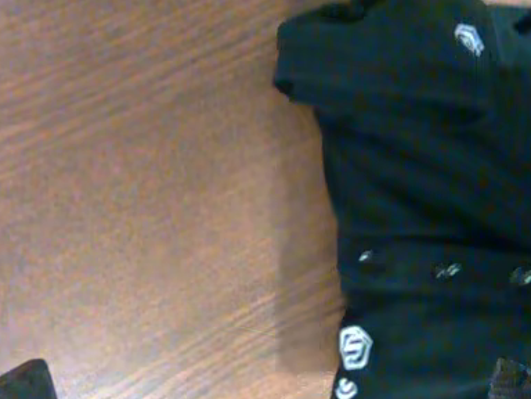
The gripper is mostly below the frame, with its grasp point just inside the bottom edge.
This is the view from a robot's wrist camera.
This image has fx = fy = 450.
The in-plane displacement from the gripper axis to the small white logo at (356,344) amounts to 45 millimeters right and 98 millimeters down.
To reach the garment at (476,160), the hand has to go right.
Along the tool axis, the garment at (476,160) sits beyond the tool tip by 159 millimeters.
